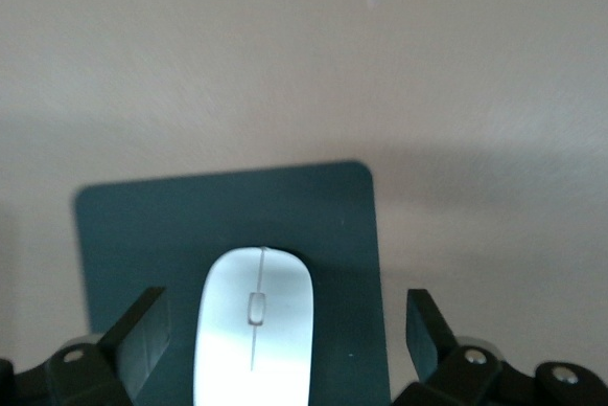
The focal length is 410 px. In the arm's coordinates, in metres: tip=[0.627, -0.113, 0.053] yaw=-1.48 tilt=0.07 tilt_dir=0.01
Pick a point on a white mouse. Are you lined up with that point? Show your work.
White mouse: pixel (253, 322)
Where the gripper would land: (291, 288)
Error right in the image ≈ -0.018 m
Error up in the image ≈ -0.015 m
Image right, in the arm's axes = (cos(yaw), sin(yaw)) = (cos(-1.48), sin(-1.48)) = (0.091, -0.996)
Image up, in the arm's axes = (-sin(yaw), cos(yaw)) = (0.996, 0.091)
Move = error right × image right + error up × image up = -0.018 × (0.091, -0.996) + (-0.015) × (0.996, 0.091) = (-0.017, 0.017) m
New position = tip + move = (0.627, -0.113) + (-0.017, 0.017) = (0.610, -0.096) m
Length of the move = √((-0.017)² + 0.017²) = 0.024 m
Lined up (within 0.02 m)? 0.024 ≥ 0.02, so no
